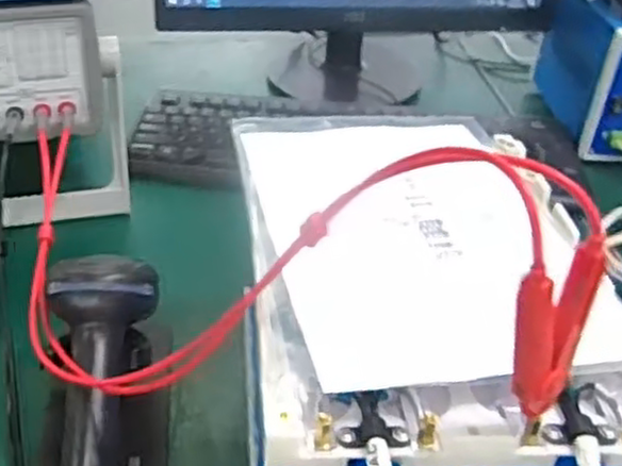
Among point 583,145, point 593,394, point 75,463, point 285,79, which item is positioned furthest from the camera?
point 285,79

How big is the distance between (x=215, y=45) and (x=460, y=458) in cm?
78.5

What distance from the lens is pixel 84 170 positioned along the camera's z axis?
2.351 feet

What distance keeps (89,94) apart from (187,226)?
157mm

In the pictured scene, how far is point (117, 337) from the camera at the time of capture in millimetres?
443

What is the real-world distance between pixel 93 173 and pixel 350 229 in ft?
1.231

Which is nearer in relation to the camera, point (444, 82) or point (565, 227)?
point (565, 227)

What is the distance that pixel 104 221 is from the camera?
2.201ft

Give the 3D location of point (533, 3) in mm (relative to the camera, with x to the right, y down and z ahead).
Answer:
(239, -250, 833)

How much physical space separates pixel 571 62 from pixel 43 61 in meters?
0.536

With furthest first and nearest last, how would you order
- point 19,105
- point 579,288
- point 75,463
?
point 19,105, point 75,463, point 579,288

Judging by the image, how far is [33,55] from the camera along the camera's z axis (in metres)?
0.563

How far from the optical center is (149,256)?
670 millimetres

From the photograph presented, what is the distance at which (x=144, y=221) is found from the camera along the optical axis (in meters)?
0.676

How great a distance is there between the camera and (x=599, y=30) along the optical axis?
0.748 meters

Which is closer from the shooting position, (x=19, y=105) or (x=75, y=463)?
(x=75, y=463)

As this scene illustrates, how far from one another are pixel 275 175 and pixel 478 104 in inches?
21.57

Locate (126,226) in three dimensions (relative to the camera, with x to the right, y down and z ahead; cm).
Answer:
(-16.6, -0.6, 67.2)

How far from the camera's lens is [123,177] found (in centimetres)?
65.5

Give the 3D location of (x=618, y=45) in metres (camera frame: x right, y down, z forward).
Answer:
(0.275, -0.171, 0.702)

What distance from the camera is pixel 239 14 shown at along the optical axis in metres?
0.814

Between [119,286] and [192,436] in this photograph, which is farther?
[192,436]
